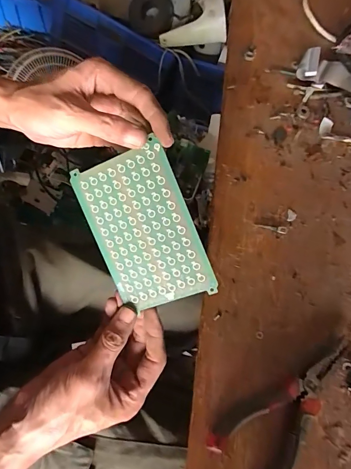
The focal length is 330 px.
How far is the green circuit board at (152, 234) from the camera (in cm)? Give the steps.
Edge pixels: (113, 157), (176, 301)
Real size ≈ 12.8 cm
Size in the image = √((176 - 113)² + (301 - 157)²) = 157 px
Distance = focal length · real size / size in the image = 330 · 12.8 / 157 = 26.9 cm
